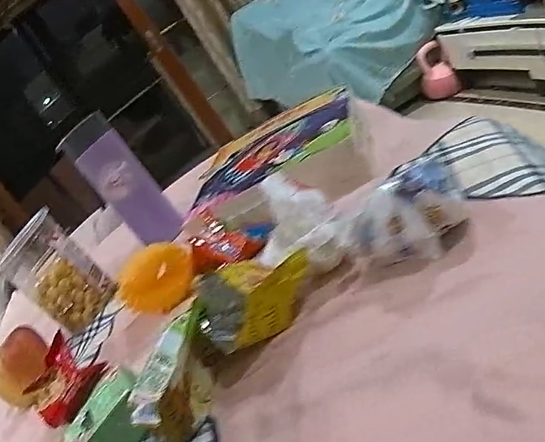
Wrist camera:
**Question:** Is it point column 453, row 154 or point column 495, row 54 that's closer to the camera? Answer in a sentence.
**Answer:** Point column 453, row 154 is in front.

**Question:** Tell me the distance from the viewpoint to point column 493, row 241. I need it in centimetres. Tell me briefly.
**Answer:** 22.6 centimeters, roughly.

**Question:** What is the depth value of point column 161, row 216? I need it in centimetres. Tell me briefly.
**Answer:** 56.9 centimeters, roughly.

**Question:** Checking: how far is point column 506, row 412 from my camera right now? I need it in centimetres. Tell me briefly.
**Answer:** 14.3 centimeters or so.

